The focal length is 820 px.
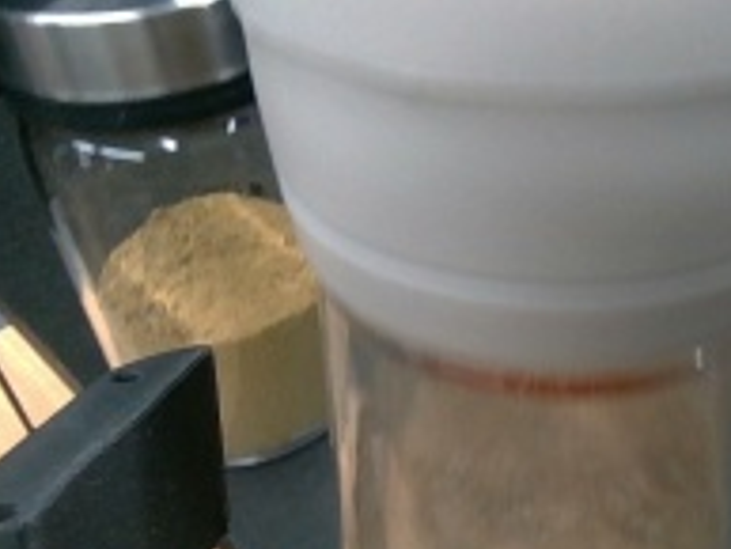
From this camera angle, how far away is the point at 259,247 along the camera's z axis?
194 mm

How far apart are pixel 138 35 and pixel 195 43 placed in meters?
0.010

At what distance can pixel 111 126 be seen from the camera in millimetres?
174

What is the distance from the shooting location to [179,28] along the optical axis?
0.551ft

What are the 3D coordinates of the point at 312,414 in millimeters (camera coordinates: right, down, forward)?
(-13, 37, 220)

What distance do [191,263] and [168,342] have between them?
22mm

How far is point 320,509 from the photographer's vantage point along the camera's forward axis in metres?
0.207

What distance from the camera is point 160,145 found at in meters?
0.177

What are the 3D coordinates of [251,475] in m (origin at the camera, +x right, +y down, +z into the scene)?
(-0.029, 0.052, 0.217)

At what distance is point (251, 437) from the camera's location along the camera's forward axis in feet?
0.703

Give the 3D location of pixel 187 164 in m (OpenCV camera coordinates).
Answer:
(-0.036, -0.022, 0.180)

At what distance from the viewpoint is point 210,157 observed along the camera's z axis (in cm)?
18.1

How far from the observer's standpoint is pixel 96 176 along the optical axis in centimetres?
18.0

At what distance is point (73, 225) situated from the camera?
19.1cm
